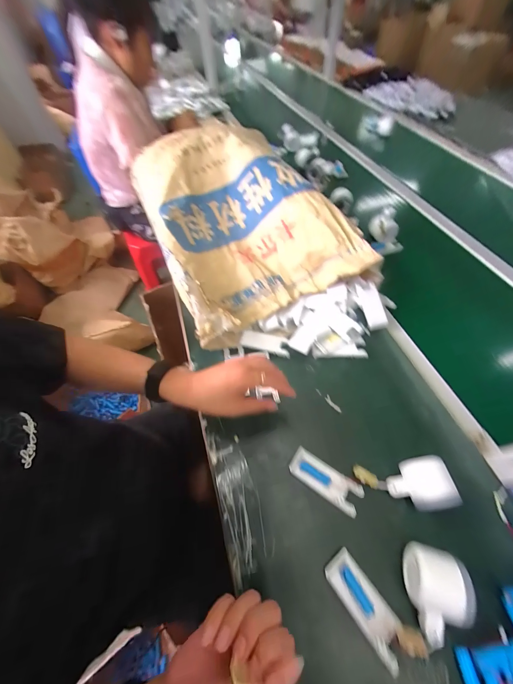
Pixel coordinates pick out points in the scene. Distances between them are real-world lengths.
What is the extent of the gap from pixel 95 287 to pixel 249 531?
2139 millimetres

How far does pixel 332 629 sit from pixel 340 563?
0.064m

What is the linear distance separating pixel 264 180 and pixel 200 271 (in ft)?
0.846

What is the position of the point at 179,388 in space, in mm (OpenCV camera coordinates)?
(-107, 65, 356)

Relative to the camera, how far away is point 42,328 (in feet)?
1.199

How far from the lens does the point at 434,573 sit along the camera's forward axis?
30.2 centimetres

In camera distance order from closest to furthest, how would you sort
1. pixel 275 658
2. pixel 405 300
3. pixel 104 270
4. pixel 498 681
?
pixel 275 658
pixel 498 681
pixel 405 300
pixel 104 270

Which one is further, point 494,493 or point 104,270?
point 104,270

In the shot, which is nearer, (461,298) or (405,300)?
(461,298)

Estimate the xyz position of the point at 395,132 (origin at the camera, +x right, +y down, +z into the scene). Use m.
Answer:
(0.620, -0.931, 1.134)

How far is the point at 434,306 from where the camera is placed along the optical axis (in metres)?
0.854

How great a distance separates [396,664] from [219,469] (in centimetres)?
29.4

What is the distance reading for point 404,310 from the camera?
0.914 meters

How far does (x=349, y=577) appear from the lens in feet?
1.066

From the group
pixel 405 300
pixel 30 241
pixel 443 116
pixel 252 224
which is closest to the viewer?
pixel 252 224

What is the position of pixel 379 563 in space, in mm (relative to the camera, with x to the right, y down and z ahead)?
(161, 290, 334)

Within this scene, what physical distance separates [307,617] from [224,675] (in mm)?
129

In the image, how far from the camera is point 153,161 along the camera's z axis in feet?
2.638

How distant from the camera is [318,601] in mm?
318

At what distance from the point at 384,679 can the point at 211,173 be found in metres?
0.982

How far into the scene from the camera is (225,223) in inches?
26.12

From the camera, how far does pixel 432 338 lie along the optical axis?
0.869 m

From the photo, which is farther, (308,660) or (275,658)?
(308,660)
